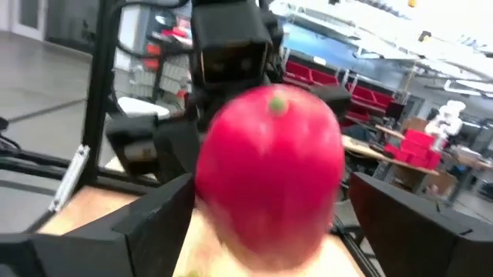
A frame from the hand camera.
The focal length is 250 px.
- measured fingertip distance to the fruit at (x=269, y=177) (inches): 1.3
